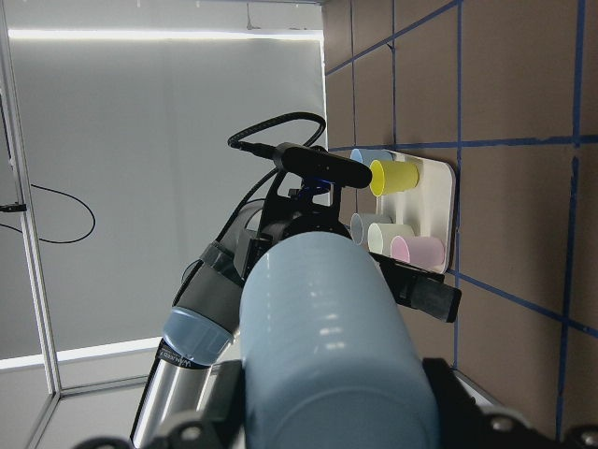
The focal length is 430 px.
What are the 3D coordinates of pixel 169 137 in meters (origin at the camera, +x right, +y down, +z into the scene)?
(-0.621, -0.413, 2.055)

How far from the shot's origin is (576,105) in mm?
533

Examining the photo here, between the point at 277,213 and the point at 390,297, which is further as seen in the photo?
the point at 277,213

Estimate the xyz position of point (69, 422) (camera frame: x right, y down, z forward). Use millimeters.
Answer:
(-662, 566, 1237)

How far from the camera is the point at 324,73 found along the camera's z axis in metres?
1.413

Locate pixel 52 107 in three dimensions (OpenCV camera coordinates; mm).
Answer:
(-1109, -525, 1936)

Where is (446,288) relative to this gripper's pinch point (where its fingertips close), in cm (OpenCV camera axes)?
(8.7, -1.4, 13.6)

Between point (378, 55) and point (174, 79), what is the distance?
1.282 metres

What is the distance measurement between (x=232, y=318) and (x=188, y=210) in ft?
5.710

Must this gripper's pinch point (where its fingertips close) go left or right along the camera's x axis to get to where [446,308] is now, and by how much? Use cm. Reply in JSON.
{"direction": "right", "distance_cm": 8.6}

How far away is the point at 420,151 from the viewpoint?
2.937 feet

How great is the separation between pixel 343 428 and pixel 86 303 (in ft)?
7.485

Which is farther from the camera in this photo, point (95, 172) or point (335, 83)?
point (95, 172)

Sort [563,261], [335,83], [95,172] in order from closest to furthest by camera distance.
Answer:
[563,261] < [335,83] < [95,172]

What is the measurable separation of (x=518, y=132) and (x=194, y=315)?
0.517 meters

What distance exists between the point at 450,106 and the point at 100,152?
1.711 metres

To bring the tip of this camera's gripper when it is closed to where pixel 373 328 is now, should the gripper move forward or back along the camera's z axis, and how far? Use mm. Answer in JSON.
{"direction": "back", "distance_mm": 21}

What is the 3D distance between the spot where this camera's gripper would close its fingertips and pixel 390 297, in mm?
39

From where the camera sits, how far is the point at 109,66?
1952 mm

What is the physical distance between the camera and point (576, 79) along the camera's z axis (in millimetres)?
529

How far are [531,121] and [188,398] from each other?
587 millimetres

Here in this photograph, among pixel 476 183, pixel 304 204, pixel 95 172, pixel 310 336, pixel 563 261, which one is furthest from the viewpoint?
pixel 95 172

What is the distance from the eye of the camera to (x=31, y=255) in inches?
48.00

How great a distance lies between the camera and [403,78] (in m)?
0.938

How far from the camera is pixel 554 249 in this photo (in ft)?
1.935

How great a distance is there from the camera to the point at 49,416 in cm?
125.0

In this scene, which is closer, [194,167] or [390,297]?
[390,297]
